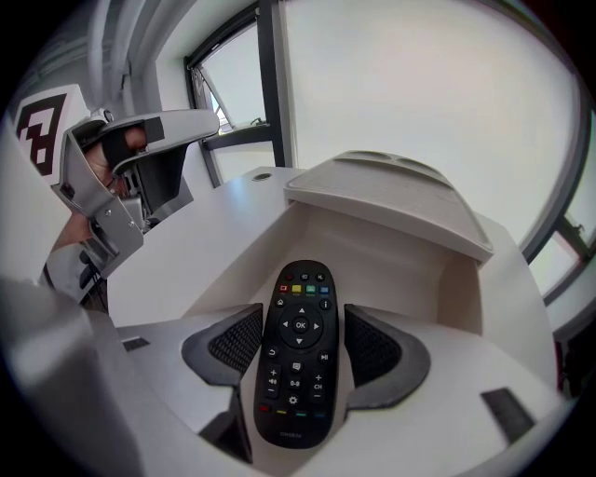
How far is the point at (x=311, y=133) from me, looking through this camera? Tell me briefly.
About 65.8 cm from the camera.
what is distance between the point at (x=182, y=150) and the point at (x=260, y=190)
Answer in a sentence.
It's about 24.3 cm.
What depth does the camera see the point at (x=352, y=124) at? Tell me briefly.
Depth: 53.6 cm.
